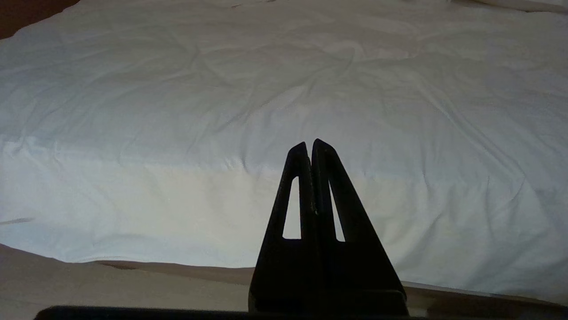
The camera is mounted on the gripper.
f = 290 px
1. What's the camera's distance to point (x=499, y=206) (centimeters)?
34.6 centimetres.
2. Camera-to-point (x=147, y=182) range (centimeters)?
41.6 centimetres.
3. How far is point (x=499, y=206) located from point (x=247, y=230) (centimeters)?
33.5 centimetres.
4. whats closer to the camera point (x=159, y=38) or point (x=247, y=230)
Point (x=247, y=230).
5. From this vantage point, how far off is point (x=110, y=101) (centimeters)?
44.8 centimetres.
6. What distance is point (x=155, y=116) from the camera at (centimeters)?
42.0 centimetres.
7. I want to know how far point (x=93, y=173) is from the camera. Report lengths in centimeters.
42.4 centimetres.
